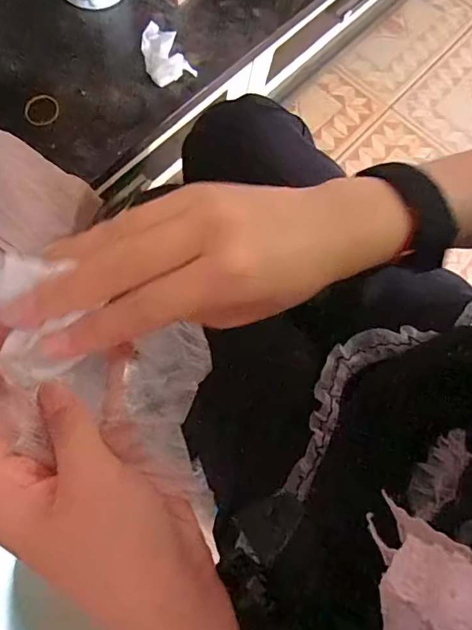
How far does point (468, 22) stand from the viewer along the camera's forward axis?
1205mm

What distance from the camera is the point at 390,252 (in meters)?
0.23

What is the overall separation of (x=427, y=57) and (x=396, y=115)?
0.689ft

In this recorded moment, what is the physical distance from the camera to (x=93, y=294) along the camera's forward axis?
6.88 inches

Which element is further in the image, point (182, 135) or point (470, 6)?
point (470, 6)

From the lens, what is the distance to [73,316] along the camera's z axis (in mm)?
177

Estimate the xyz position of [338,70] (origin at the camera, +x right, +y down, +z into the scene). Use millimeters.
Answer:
(237, -571, 1070)

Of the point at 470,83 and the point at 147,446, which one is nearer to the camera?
the point at 147,446

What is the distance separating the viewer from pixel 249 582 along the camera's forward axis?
342 mm

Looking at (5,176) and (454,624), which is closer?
(454,624)

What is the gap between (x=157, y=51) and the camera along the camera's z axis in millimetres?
598

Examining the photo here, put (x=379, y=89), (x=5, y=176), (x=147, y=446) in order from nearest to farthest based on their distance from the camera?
(x=147, y=446), (x=5, y=176), (x=379, y=89)

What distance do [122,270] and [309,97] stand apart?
1012mm

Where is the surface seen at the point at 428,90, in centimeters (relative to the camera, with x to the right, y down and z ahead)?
(45.4, -53.6, 111.2)

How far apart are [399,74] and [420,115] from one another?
12.5 centimetres

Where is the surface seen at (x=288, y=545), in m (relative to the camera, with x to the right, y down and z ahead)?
(0.036, 0.164, 0.360)

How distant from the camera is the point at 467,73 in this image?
1.15m

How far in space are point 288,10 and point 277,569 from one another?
0.86 m

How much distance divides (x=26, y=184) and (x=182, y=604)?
472 mm

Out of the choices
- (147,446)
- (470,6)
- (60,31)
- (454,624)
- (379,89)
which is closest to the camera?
(454,624)

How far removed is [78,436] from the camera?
0.19 meters

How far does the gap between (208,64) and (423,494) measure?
0.57 metres

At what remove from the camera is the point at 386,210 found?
237mm
